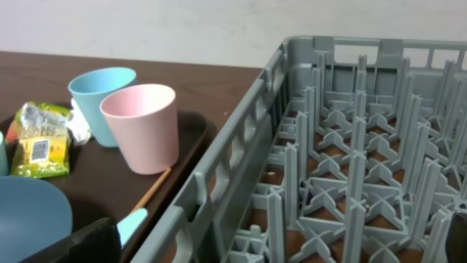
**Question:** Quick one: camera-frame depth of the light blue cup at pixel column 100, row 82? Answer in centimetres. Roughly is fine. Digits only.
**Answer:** 42

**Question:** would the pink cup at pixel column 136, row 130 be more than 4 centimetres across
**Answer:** Yep.

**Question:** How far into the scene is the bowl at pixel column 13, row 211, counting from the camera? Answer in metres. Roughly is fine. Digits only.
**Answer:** 0.30

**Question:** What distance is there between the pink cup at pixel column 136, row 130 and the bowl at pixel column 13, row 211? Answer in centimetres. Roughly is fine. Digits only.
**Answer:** 13

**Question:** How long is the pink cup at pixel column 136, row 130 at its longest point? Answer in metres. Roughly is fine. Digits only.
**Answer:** 0.10

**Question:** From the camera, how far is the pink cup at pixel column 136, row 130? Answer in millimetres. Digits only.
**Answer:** 332

